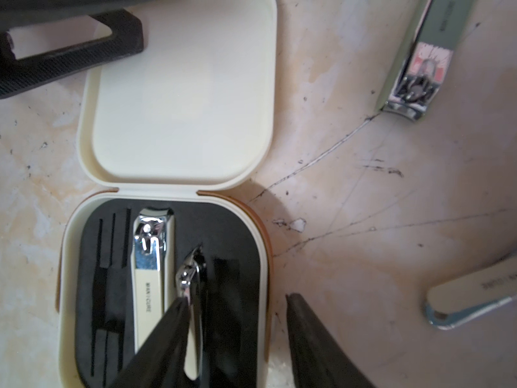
Query: Looking down the gripper's axis, how far ahead of the tips is the small silver clipper at (192, 279)? No need to be exact.
Result: ~1 cm.
Query: Which way, and how far, should the hand shift sideways to be centered on the large clipper at (151, 264)? No need to be exact.
Result: Left 4 cm.
Query: Tell me the sideways offset of the small silver clipper at (192, 279) relative to the end effector. No need to be exact.
Result: Left 2 cm.
Query: From the camera, how far is the large clipper at (151, 264)? No need to be exact.
Result: ~10 cm.
Query: up/down in my cam frame to face the small silver clipper at (192, 279)
Result: Up.
